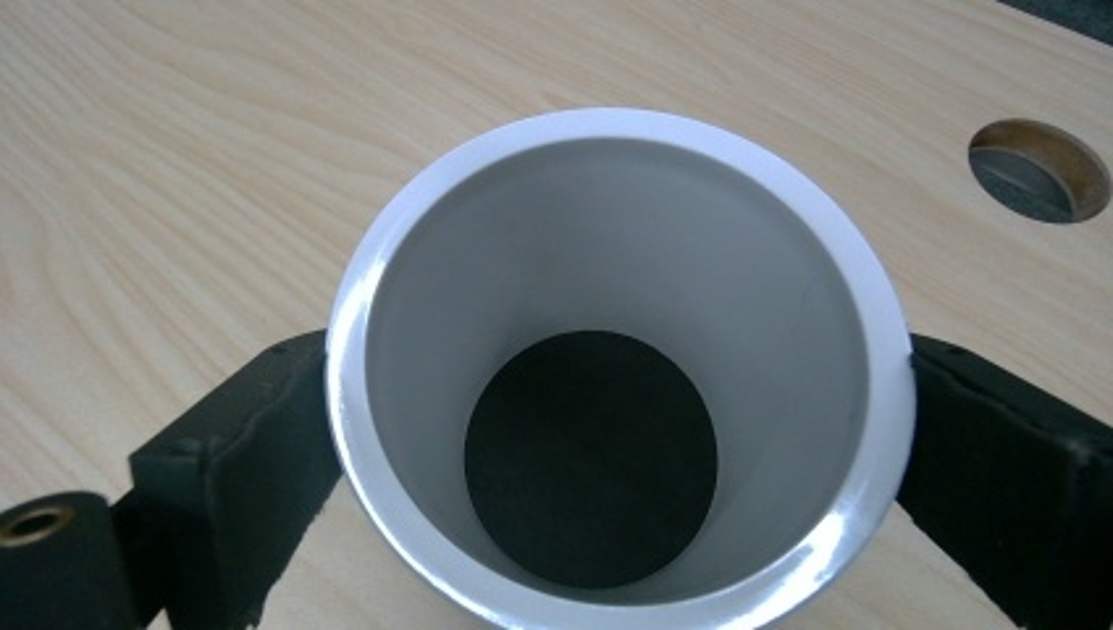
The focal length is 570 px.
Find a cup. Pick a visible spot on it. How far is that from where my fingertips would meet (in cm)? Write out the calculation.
Where the fingertips would meet: pixel (600, 347), depth ≈ 11.2 cm
Cup: pixel (605, 219), depth ≈ 10.6 cm
Forward = object depth - fingertip depth = 10.6 - 11.2 = -0.6 cm
Right of the fingertips ≈ 0.0 cm
Down from the fingertips ≈ -2.4 cm
Straight-line distance = √(forward² + right² + down²) = √((-0.6)² + 0.0² + (-2.4)²) = 2.5 cm
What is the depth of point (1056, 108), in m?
0.230
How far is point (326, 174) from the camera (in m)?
0.220
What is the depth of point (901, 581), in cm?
15.6
